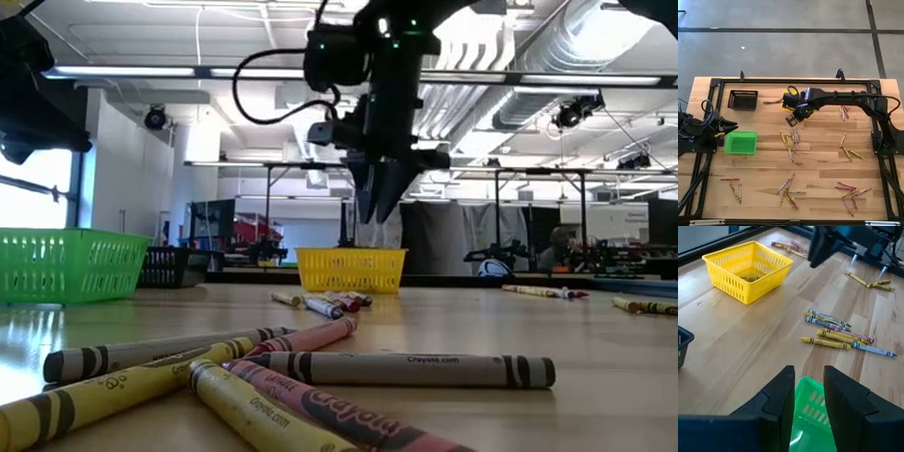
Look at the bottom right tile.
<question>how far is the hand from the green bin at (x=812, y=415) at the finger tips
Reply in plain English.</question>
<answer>Roughly 14.8 cm.</answer>
